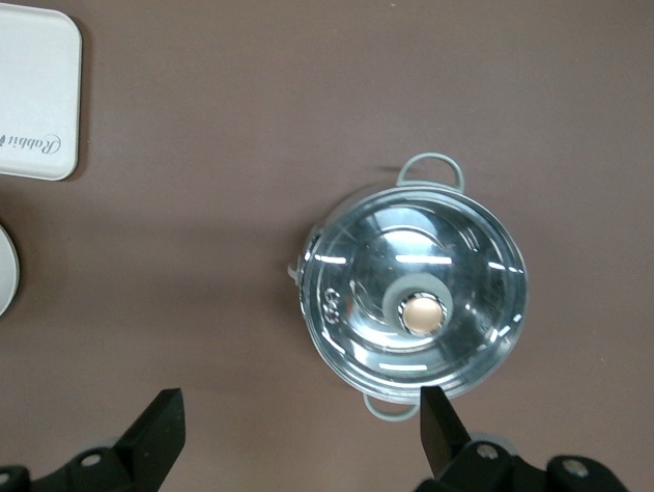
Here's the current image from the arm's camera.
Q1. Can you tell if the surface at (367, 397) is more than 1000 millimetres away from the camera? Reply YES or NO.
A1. NO

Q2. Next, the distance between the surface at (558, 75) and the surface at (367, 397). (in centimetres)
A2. 47.6 centimetres

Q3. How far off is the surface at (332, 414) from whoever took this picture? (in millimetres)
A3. 595 millimetres

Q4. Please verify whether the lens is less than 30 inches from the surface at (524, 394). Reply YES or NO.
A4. YES

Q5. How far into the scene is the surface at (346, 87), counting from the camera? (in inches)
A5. 20.9 inches

